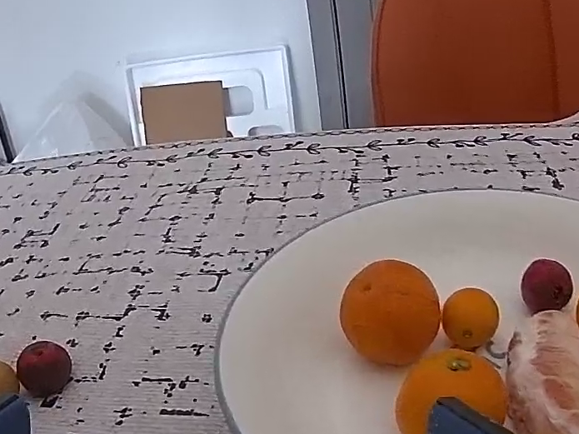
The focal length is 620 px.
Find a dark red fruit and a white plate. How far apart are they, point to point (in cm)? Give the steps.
Dark red fruit: pixel (42, 364), depth ≈ 26.8 cm
White plate: pixel (306, 406), depth ≈ 22.4 cm
Gap across the image ≈ 11.2 cm
Depth gap = 26.8 - 22.4 = 4.4 cm
Straight-line distance = sqrt(gap across the image^2 + depth gap^2) = sqrt(11.2^2 + 4.4^2) = 12.0 cm
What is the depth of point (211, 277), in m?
0.328
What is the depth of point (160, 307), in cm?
31.1
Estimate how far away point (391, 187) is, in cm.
37.7
